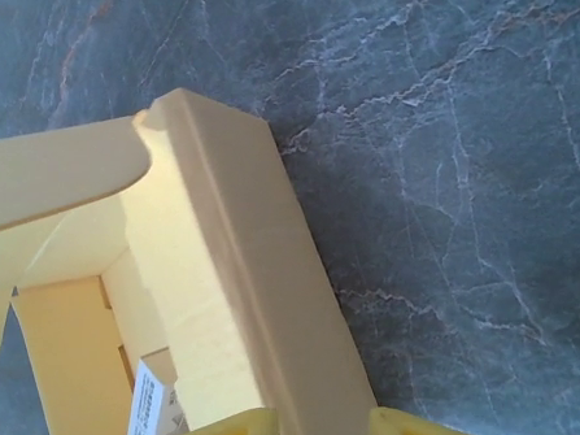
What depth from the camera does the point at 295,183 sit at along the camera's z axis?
152 mm

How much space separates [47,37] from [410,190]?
0.773ft

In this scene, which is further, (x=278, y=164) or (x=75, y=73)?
(x=75, y=73)

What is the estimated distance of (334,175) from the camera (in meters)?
0.140

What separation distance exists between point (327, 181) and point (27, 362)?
335 mm

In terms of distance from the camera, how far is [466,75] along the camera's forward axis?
0.109 m

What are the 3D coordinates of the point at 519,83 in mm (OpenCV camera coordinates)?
(46, -27, 101)

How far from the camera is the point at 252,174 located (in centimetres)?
13.6

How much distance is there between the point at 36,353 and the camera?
0.223m

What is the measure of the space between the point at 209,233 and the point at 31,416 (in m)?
0.363

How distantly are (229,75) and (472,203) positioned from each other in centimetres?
9.4

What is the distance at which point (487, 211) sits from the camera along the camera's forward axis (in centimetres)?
10.8

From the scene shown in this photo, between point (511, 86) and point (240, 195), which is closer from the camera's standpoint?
point (511, 86)

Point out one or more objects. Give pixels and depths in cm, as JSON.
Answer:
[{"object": "doubled-over side wall", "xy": [253, 283], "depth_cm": 11.7}]

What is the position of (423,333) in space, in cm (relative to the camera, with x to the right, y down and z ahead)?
(3.3, 2.9, 12.4)

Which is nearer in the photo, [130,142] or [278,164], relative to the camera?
[130,142]

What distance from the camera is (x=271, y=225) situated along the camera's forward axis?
0.437 feet

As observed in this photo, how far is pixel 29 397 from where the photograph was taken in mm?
391
